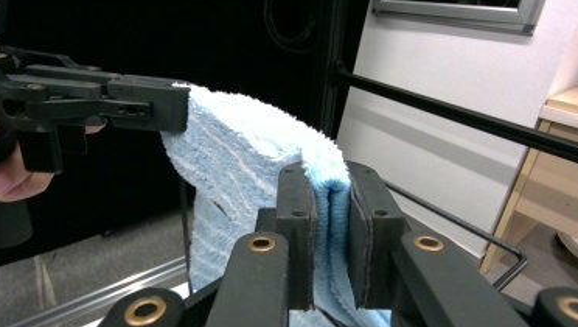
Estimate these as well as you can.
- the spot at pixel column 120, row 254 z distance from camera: 1379 mm
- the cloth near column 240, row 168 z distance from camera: 164 mm
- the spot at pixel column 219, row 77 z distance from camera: 1295 mm
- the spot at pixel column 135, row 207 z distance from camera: 1418 mm
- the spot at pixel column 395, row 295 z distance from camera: 73 mm
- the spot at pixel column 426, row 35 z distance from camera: 1280 mm
